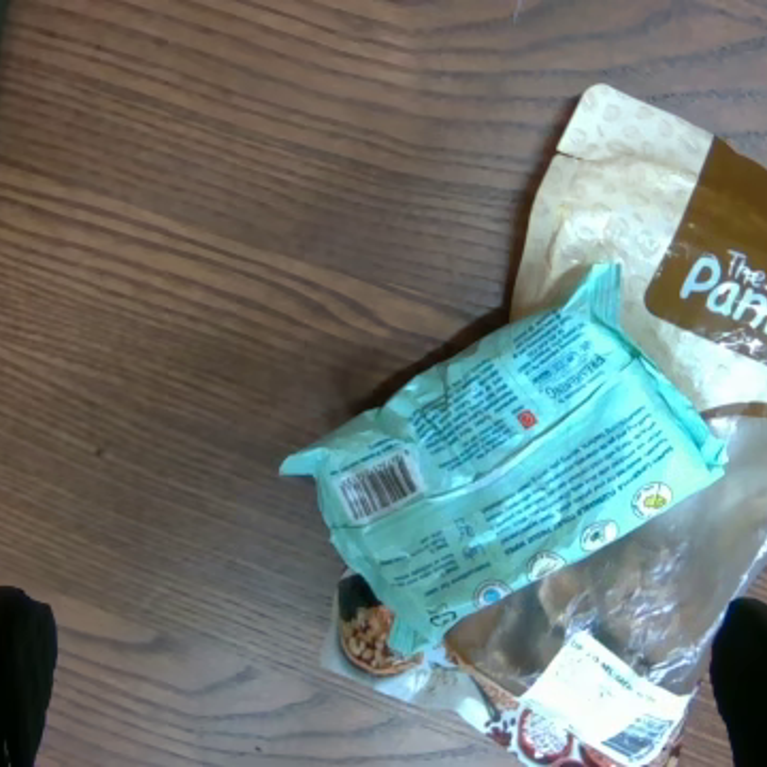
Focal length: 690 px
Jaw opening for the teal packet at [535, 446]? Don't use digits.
seven centimetres
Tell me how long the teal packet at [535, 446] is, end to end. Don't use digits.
eleven centimetres
